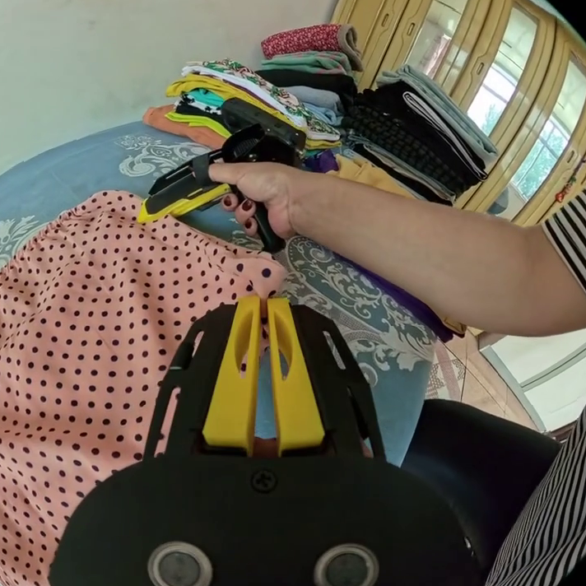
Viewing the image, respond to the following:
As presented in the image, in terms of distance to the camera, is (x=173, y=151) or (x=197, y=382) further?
(x=173, y=151)

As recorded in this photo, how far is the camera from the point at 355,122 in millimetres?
707

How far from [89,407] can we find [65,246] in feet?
0.773

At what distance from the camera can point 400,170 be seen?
69.1 centimetres

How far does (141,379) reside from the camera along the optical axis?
0.633ft

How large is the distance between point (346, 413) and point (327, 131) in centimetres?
74.0

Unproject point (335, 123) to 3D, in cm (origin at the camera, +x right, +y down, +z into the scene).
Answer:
(18.6, -67.8, 78.7)

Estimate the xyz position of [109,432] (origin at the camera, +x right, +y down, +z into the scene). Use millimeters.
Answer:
(-173, 133, 150)

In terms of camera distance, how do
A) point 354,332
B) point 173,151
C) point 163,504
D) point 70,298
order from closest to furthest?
point 163,504
point 70,298
point 354,332
point 173,151

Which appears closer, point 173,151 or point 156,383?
point 156,383

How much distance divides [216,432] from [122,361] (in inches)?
8.32

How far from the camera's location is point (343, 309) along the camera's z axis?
0.360 metres

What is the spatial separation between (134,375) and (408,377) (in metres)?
0.372

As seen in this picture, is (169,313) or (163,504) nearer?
(163,504)

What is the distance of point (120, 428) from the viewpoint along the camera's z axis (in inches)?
6.22

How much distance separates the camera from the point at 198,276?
26.9cm

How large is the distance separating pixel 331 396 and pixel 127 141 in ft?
2.600

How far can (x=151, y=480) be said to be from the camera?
3.8 centimetres

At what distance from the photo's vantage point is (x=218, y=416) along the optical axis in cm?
6.3

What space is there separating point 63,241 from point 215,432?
0.373m

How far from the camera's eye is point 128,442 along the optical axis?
6.02 inches

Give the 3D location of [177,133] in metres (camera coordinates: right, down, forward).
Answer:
(-0.330, -0.487, 0.546)

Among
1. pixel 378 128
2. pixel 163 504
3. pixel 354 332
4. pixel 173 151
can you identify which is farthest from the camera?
pixel 378 128
